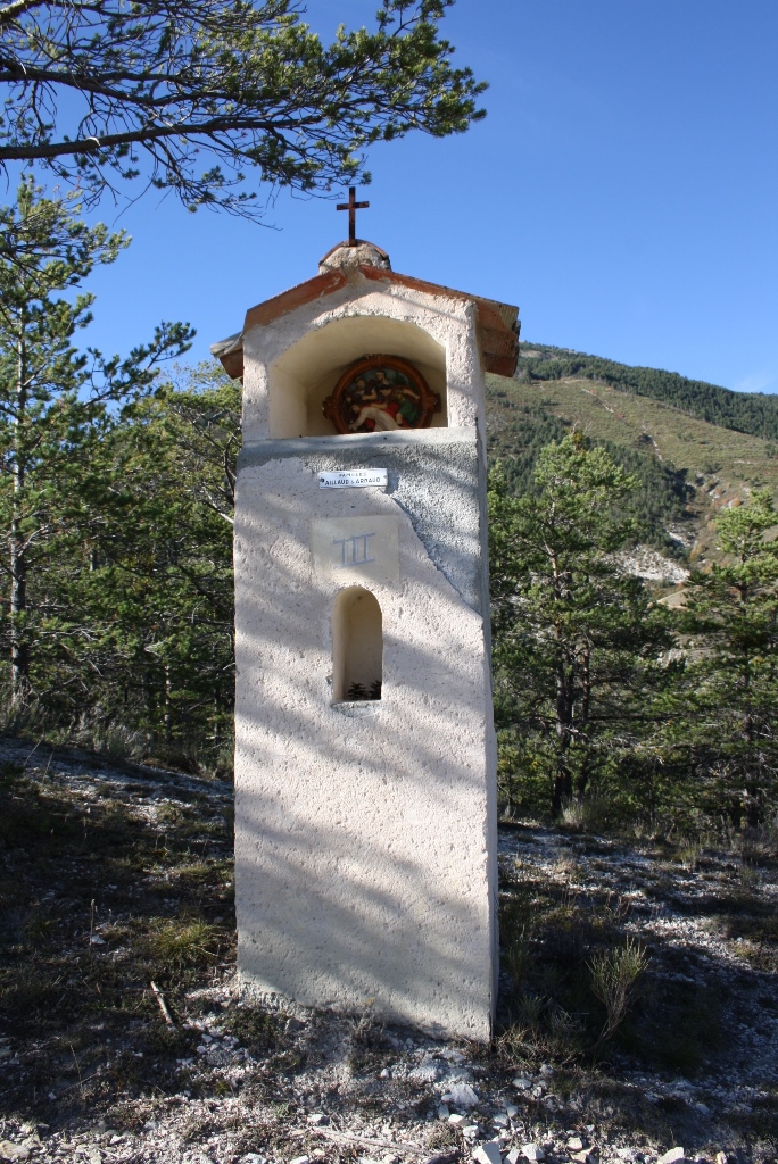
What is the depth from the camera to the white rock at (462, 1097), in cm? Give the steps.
Edge pixels: (441, 1098), (479, 1098)
Physical span parallel to the image plane: about 16.9 cm
Span in the image = 479 - 441 = 38 px
Focal length: about 870 px
Distance from the camera = focal length * physical span / span in the image = 870 * 16.9 / 38 = 386.9 cm
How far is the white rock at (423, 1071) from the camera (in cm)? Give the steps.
Edge pixels: (407, 1074), (442, 1074)
Physical span parallel to the image plane: about 16.1 cm
Span in the image = 442 - 407 = 35 px
Distance from the camera = focal length * physical span / span in the image = 870 * 16.1 / 35 = 400.2 cm
